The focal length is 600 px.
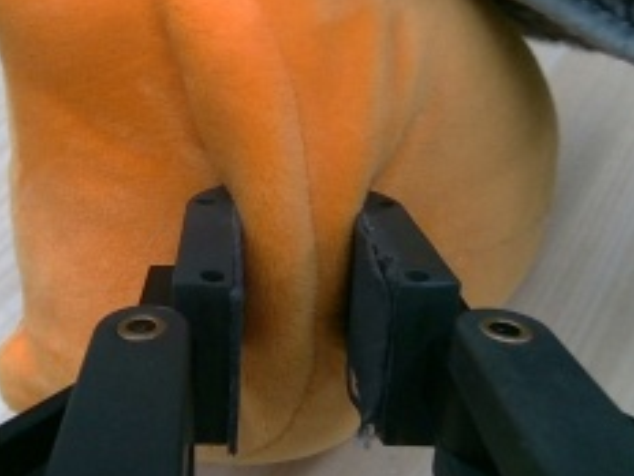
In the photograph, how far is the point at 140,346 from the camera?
6.5 cm

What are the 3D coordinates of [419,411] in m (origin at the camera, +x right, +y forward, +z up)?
(0.013, 0.084, -0.023)

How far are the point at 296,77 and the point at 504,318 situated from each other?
0.062 meters

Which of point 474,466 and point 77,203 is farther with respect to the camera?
point 77,203

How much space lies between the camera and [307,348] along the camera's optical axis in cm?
9.6

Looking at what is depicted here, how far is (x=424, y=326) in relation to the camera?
0.262 feet

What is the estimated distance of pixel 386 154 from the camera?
0.115 m

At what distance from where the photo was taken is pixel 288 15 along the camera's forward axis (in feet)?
0.372

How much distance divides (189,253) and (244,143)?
0.021 metres

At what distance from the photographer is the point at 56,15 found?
9.6 centimetres

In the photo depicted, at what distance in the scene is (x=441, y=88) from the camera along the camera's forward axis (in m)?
0.133

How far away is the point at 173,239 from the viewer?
10.8 centimetres

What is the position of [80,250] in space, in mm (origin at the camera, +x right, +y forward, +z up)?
(-47, 112, -2)

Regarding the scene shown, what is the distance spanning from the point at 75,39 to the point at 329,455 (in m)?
0.120

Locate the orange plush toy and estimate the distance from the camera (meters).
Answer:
[277, 113], 0.102 meters

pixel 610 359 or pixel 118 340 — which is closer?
pixel 118 340

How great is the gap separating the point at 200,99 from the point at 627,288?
0.150 meters

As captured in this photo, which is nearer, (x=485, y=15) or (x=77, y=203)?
(x=77, y=203)
